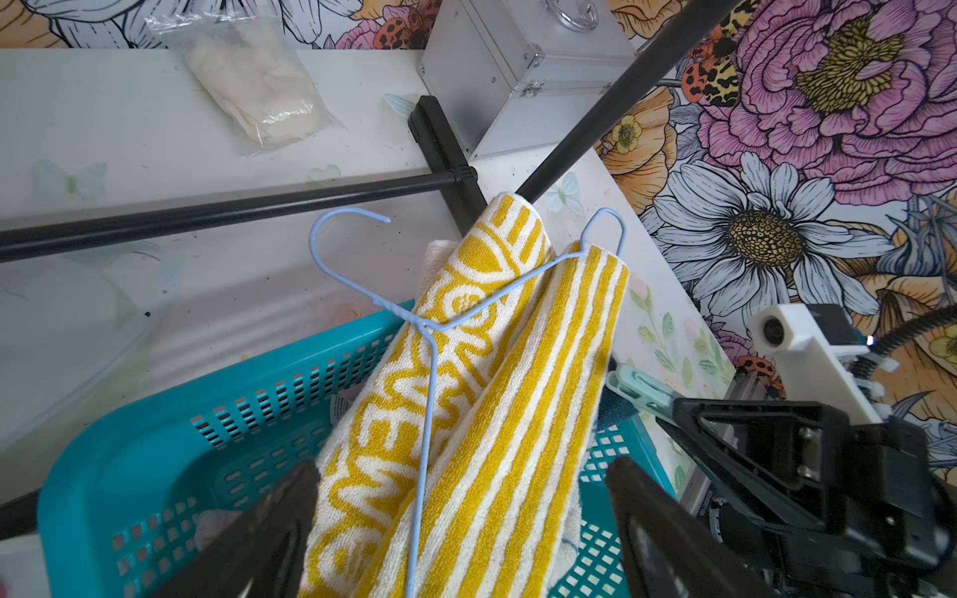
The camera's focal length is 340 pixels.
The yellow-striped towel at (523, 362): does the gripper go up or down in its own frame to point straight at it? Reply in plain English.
It's down.
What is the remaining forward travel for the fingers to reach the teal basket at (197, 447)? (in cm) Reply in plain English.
8.2 cm from the fingertips.
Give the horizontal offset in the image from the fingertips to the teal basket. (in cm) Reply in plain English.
About 16.8 cm to the left, I think.
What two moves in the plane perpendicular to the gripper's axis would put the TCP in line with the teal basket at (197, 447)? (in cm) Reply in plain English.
Go 16.8 cm to the left and 8.8 cm down.
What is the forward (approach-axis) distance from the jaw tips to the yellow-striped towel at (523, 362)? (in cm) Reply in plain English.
About 11.1 cm along the axis.
